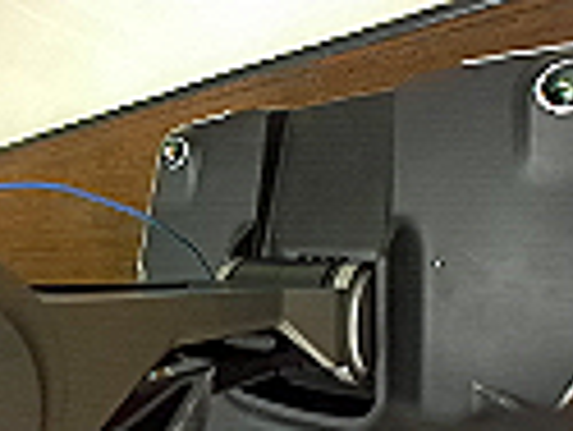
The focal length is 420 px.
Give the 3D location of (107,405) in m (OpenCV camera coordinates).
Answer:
(-0.086, 0.091, 0.197)

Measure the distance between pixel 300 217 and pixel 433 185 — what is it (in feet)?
0.63

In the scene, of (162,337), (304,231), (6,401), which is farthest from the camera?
(304,231)

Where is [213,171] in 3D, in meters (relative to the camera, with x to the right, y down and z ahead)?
(-0.116, -0.069, 0.652)

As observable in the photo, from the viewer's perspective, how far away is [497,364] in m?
0.41

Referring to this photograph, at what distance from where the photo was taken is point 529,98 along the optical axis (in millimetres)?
436

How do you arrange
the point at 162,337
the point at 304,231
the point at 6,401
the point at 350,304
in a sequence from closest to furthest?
the point at 6,401 → the point at 162,337 → the point at 350,304 → the point at 304,231

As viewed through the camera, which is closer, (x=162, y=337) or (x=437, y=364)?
(x=162, y=337)

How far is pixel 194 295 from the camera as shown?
0.26m

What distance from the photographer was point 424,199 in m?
0.47

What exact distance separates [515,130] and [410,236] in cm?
15.4

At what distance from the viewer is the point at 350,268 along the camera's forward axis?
42.0 cm

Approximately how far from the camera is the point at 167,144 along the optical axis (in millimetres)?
704

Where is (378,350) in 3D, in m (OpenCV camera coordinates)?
(0.093, 0.138, 0.426)

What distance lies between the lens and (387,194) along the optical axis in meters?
0.52

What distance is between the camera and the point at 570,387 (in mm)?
372

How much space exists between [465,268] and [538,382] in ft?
0.39

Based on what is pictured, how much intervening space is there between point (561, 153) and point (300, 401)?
0.38m

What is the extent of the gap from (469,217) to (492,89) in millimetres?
145

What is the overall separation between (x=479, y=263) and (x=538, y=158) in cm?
12.2

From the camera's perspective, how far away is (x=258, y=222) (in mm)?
592
